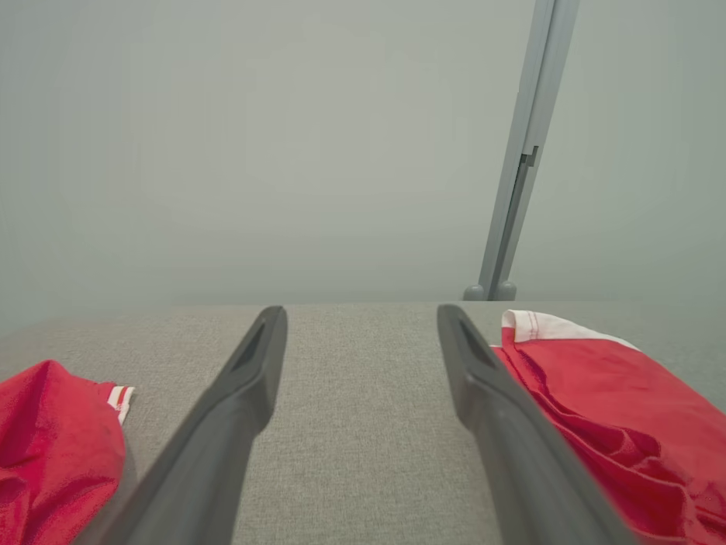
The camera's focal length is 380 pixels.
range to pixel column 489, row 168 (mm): 659
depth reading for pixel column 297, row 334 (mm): 369
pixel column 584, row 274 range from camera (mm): 776
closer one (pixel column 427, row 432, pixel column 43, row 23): pixel column 427, row 432
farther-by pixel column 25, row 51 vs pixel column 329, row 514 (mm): 309
